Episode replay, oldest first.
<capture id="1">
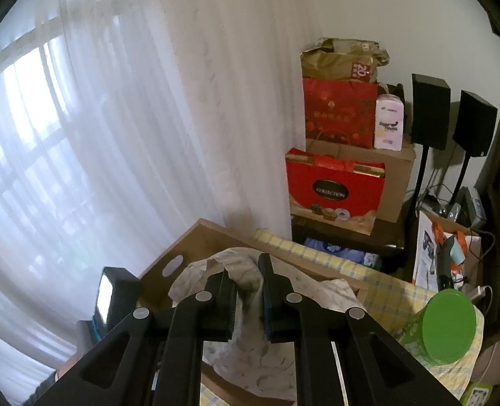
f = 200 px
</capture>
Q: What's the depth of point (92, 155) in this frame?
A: Its depth is about 0.284 metres.
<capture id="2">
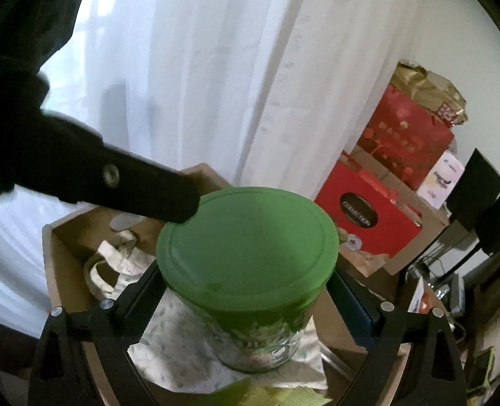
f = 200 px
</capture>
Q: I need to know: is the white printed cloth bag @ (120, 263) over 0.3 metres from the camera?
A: No
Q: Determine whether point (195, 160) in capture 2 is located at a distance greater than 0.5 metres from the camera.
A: No
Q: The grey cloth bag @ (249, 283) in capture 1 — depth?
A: Depth: 0.095 metres.
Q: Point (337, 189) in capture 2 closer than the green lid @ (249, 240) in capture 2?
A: No
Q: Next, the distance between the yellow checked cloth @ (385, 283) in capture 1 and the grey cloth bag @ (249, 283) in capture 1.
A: It comes to 0.360 metres.
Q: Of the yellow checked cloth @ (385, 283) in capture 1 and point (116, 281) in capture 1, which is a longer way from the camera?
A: It's the yellow checked cloth @ (385, 283) in capture 1.
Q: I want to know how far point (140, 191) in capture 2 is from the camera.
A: It's roughly 0.051 metres from the lens.
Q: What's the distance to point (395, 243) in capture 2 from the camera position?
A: Close to 0.416 metres.
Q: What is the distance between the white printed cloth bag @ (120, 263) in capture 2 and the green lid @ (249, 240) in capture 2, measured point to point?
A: Somewhere around 0.163 metres.
